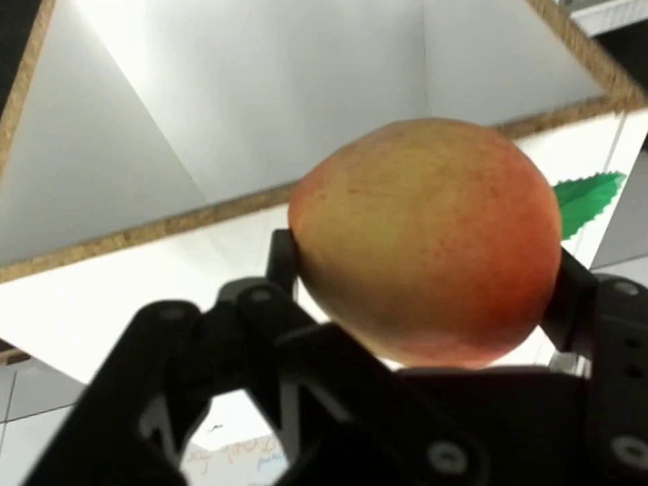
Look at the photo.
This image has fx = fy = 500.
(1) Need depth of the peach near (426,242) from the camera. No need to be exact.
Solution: 126 mm.
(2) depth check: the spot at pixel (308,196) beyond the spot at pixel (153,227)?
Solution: No.
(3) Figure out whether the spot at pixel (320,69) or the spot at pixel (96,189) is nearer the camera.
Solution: The spot at pixel (96,189).
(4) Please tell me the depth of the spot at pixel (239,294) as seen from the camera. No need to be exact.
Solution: 115 mm.
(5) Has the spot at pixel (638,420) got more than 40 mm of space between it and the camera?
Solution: Yes.
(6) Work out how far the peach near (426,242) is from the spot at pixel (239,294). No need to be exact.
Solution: 49 mm.
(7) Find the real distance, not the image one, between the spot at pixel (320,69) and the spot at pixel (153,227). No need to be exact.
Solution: 318 mm.
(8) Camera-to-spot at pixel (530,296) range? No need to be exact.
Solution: 128 mm.
